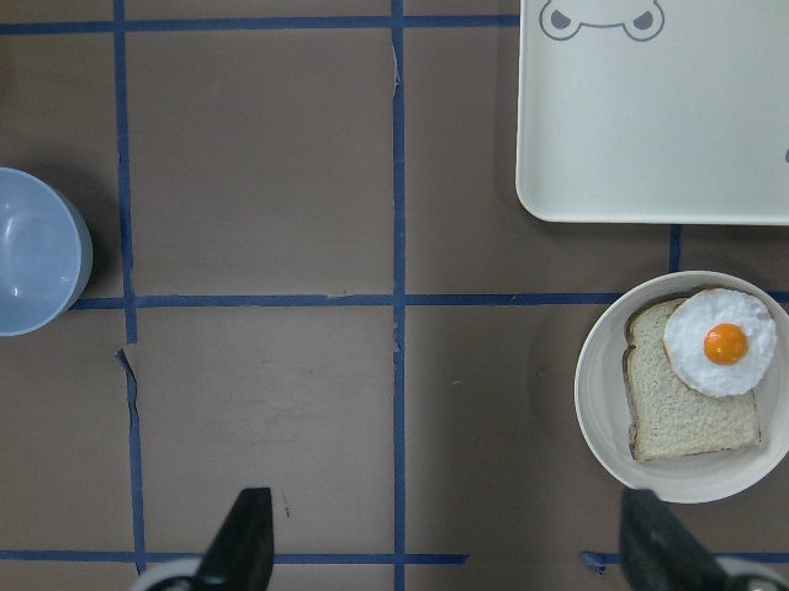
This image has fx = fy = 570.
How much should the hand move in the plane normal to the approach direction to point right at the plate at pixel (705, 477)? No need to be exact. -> right: 252 mm, down: 135 mm
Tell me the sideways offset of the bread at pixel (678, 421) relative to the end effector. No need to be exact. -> right: 224 mm
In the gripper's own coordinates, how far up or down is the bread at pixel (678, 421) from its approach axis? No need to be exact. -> down: 85 mm
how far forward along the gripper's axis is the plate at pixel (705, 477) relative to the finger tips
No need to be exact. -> 323 mm
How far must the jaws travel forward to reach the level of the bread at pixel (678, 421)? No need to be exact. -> 321 mm
